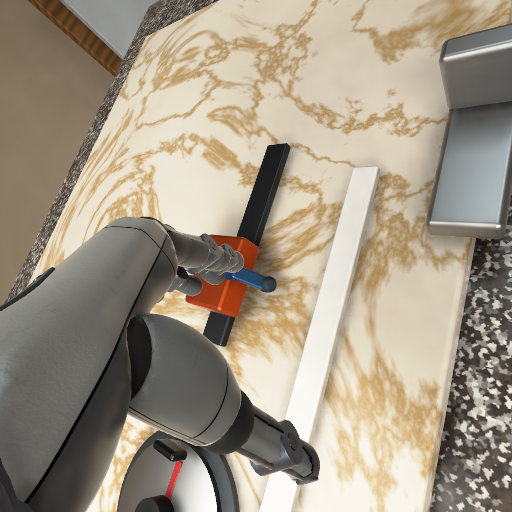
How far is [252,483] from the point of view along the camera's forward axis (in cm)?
33.8

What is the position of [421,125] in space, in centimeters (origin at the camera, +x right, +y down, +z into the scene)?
(18.1, -14.3, 38.0)

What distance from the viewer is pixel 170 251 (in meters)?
0.130

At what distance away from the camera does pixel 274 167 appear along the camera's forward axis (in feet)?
1.521

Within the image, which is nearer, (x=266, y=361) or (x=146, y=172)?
(x=266, y=361)

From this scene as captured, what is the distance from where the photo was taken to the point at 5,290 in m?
1.937

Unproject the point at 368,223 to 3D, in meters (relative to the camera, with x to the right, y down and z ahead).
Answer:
(0.121, -0.035, 0.372)

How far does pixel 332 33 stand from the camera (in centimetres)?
52.1

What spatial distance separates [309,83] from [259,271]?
0.293 meters

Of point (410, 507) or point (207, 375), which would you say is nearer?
point (207, 375)

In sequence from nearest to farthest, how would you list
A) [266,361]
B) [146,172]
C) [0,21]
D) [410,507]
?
[410,507], [266,361], [146,172], [0,21]

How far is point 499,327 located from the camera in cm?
30.8

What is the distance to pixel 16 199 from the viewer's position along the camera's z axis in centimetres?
193.3

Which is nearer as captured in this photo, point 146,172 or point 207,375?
point 207,375

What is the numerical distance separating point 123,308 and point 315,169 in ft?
1.264

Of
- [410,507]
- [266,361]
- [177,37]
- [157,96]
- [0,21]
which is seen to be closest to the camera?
[410,507]

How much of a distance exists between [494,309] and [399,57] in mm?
321

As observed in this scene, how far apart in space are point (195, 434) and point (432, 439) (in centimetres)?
24.8

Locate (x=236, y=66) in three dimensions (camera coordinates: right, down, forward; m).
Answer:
(-0.036, -0.349, 0.638)

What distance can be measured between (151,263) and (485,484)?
32.4 cm

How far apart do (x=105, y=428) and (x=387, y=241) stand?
328 millimetres

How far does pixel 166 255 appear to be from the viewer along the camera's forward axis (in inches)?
4.95

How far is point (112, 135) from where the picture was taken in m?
0.836
